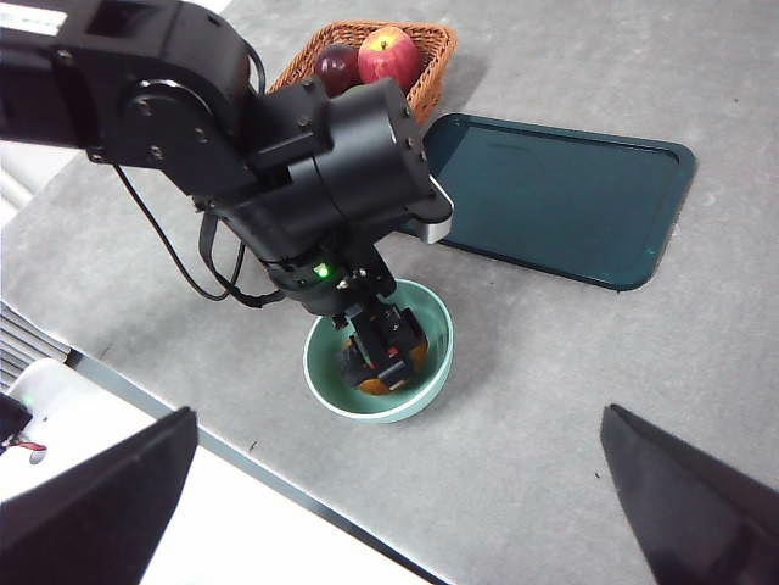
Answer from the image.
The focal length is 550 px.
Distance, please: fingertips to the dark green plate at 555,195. The gap is 43.4 centimetres.
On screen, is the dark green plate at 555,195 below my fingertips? No.
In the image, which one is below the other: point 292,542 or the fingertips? In the image, point 292,542 is below the fingertips.
